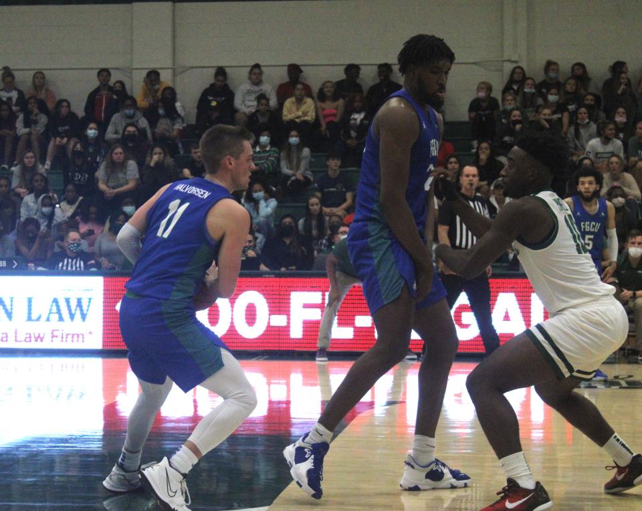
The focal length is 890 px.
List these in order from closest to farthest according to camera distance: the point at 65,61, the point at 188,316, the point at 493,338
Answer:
the point at 188,316 → the point at 493,338 → the point at 65,61

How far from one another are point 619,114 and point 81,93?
904 cm

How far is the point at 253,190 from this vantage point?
39.0ft

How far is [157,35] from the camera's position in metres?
15.3

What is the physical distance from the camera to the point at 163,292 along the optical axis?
3.59m

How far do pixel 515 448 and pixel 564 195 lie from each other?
7.53 m

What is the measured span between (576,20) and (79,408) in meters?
11.3

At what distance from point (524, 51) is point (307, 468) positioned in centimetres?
1193

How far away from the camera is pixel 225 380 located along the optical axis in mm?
3551

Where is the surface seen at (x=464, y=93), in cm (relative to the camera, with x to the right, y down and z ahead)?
(237, -267, 1473)

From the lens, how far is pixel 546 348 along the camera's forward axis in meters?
3.57

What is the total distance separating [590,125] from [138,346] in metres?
10.6

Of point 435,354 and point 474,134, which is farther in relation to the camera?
point 474,134

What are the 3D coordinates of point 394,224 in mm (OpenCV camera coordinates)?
(309, -131, 3752)

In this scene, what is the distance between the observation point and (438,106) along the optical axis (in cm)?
393

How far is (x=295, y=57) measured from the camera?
598 inches

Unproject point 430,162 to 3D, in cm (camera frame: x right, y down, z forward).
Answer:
(48, -41, 390)

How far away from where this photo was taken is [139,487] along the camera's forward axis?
4000 millimetres

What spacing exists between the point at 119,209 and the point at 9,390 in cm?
570

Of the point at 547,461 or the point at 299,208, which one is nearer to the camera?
the point at 547,461

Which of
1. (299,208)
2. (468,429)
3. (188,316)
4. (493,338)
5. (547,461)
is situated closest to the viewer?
(188,316)

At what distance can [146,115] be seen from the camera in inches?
559

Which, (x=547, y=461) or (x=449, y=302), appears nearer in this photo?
(x=547, y=461)
